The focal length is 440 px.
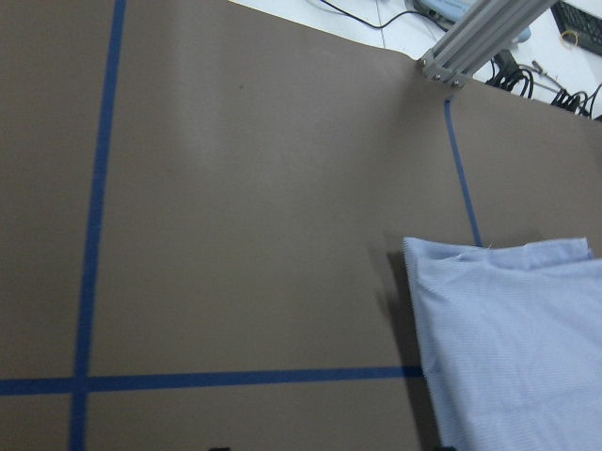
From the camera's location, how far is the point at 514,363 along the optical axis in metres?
0.441

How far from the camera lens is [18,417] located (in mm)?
274

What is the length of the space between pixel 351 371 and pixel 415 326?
0.085m

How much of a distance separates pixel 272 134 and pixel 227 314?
188 mm

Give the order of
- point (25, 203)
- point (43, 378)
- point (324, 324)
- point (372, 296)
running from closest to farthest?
point (43, 378) < point (25, 203) < point (324, 324) < point (372, 296)

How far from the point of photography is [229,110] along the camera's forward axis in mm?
429

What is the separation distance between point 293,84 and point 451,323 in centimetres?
29.9

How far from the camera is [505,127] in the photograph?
61.5 cm

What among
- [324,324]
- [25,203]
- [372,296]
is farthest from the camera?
[372,296]

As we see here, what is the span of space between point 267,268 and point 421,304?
0.155m

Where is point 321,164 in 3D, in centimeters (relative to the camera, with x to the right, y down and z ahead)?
(2.0, -6.5, 45.1)

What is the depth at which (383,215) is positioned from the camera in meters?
0.458

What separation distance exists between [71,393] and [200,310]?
0.102 m

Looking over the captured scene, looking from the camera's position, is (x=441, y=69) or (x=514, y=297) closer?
(x=514, y=297)

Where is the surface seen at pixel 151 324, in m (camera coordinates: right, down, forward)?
(-0.112, 0.072, 0.327)

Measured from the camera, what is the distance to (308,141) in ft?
1.497

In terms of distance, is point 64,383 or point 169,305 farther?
point 169,305

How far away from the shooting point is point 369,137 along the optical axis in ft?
1.622

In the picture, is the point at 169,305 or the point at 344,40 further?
the point at 344,40

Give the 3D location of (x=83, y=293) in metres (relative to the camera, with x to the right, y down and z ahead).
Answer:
(-0.157, 0.047, 0.315)

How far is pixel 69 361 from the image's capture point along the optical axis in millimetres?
297

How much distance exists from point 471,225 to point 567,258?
0.151m

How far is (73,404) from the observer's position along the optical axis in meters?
0.288
